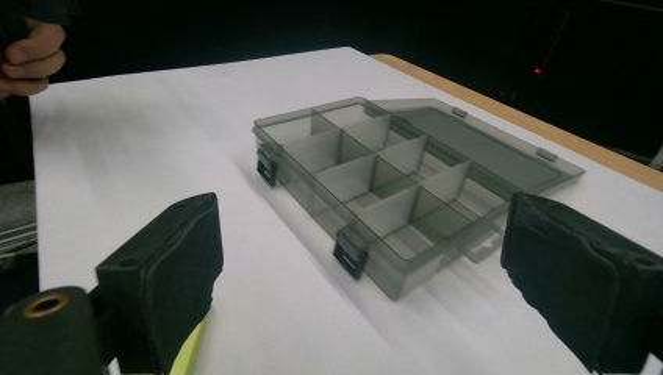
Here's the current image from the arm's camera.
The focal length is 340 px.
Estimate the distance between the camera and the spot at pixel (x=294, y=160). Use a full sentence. The distance between the lens and the spot at pixel (x=294, y=160) is 26.7 cm.
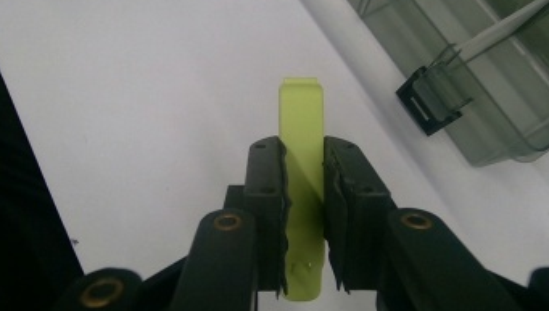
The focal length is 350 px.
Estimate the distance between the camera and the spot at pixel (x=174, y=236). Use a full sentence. The distance between the lens and the spot at pixel (x=174, y=236) is 16.3 cm.
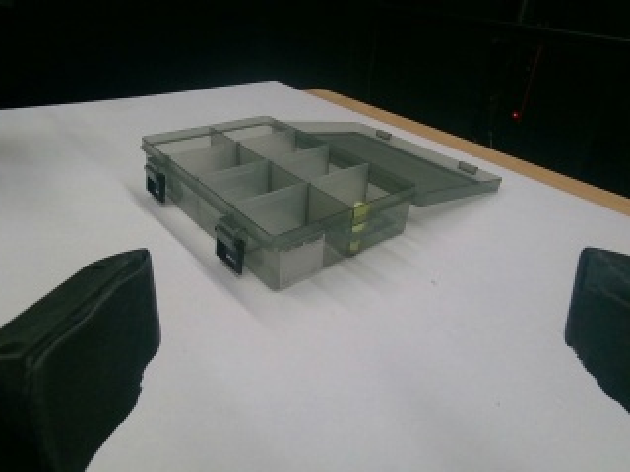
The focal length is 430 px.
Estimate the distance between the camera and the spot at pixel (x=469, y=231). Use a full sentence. The distance between the lens and the spot at pixel (x=469, y=231) is 34.9 cm.
